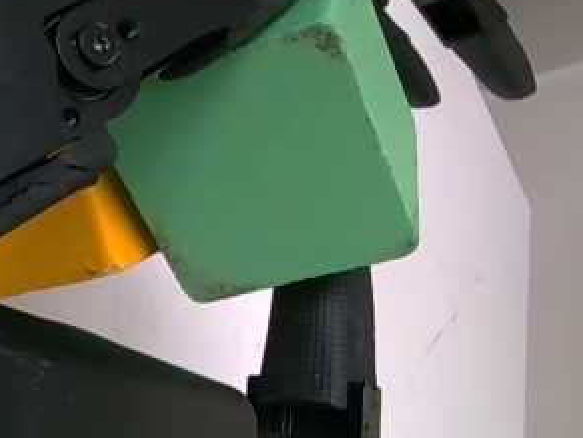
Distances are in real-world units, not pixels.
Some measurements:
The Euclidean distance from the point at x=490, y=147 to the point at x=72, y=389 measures 97 centimetres.
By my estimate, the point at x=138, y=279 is 31 centimetres from the camera.
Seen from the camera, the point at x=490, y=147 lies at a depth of 100 centimetres.
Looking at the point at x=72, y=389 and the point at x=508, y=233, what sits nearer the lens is the point at x=72, y=389.
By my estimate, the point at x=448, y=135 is 82 centimetres from the camera.
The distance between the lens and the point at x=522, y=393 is 87 centimetres.
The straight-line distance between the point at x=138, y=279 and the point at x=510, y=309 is 67 centimetres.
